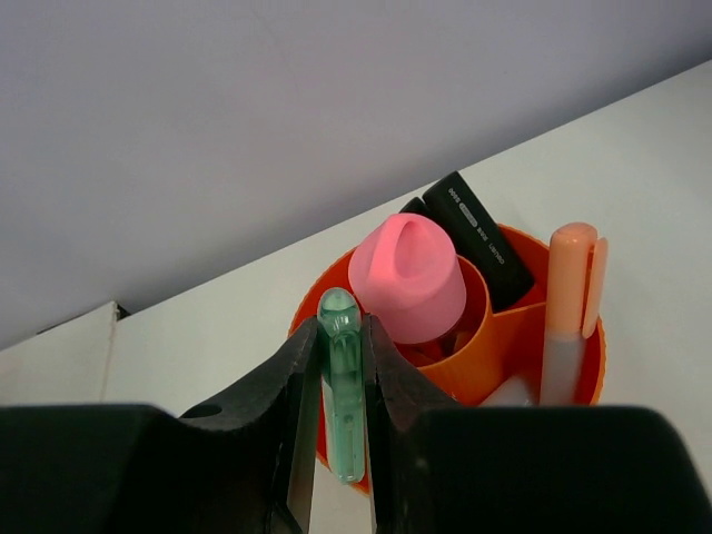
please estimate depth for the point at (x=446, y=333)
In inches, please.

6.8 in

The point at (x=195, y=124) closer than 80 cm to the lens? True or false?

true

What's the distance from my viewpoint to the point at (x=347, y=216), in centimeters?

44.6 cm

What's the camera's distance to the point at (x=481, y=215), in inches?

9.0 in

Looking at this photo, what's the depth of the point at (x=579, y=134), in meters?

0.391 m

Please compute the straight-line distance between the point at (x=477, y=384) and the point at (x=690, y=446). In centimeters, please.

13.3 cm

